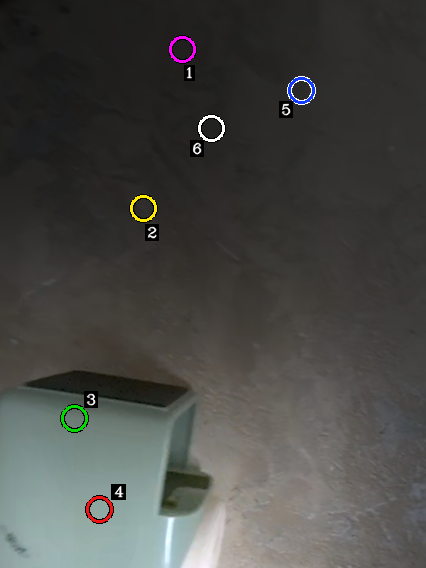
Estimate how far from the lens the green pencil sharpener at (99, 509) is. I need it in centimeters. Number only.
16.0
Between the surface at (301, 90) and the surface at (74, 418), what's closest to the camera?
surface at (74, 418)
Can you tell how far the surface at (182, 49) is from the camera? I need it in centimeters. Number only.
22.8
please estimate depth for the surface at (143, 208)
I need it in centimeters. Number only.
22.5
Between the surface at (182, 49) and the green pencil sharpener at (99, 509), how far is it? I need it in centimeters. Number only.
15.8
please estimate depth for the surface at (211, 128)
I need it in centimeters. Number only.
22.5
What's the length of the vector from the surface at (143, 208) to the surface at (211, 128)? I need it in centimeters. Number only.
3.5
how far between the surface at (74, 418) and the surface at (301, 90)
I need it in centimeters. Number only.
13.5
